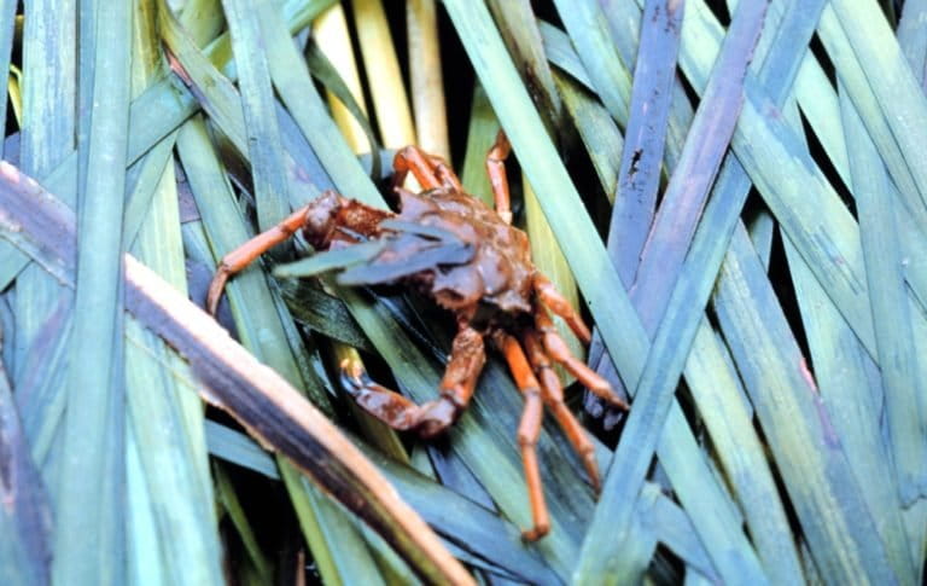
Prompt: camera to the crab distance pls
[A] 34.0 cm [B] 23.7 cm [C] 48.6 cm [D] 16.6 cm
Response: [B] 23.7 cm

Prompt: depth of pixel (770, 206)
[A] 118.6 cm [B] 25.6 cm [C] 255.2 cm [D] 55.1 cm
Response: [B] 25.6 cm

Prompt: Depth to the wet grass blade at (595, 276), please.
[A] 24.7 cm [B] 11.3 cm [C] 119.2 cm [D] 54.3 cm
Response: [A] 24.7 cm

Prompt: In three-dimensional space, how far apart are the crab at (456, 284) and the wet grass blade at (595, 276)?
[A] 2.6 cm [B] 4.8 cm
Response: [A] 2.6 cm

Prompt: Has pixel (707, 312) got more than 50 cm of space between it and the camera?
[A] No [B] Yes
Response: [A] No

